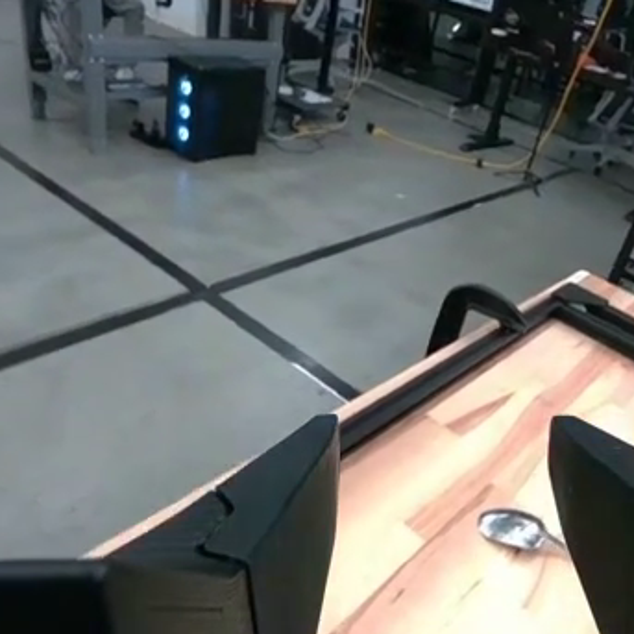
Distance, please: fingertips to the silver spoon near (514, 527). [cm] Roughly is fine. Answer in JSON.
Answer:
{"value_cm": 38}
